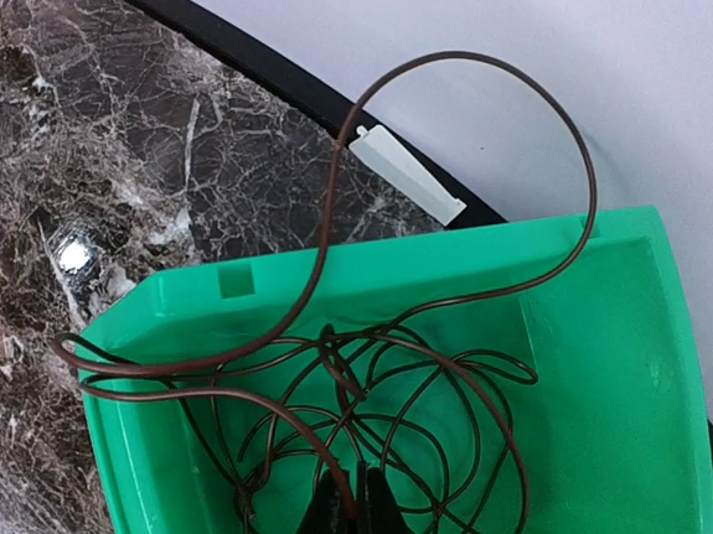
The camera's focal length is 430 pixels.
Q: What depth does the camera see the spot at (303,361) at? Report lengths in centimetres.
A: Around 15.3 cm
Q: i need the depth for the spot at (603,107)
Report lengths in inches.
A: Around 5.1 in
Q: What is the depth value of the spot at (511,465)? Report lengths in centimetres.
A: Around 15.9 cm
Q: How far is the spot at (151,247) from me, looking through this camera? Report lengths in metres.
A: Around 0.153 m
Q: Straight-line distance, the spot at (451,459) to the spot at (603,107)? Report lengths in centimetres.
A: Around 14.6 cm
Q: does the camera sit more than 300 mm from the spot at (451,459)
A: No
